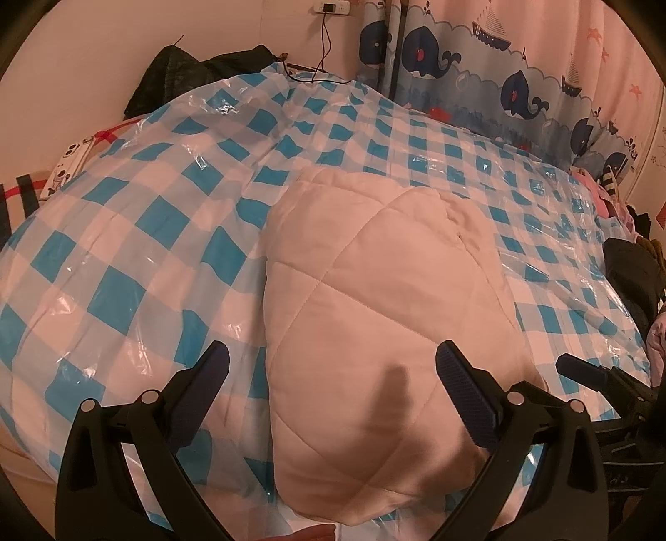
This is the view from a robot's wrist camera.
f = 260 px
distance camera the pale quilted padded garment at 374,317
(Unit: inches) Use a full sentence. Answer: In camera coordinates, the pale quilted padded garment at 374,317 has a depth of 6.4 inches.
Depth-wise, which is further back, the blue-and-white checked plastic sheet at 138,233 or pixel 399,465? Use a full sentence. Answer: From the camera's viewpoint, the farther of the blue-and-white checked plastic sheet at 138,233 and pixel 399,465 is the blue-and-white checked plastic sheet at 138,233.
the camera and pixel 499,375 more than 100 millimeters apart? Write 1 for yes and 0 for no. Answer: 1
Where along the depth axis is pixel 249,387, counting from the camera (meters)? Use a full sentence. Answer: In this image, the depth of pixel 249,387 is roughly 0.212 meters.
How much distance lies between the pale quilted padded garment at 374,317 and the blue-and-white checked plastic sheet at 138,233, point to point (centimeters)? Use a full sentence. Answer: A string stretched from the pale quilted padded garment at 374,317 to the blue-and-white checked plastic sheet at 138,233 would measure 26.5 centimeters.
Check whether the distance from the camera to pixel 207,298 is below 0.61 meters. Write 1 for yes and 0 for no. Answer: 1
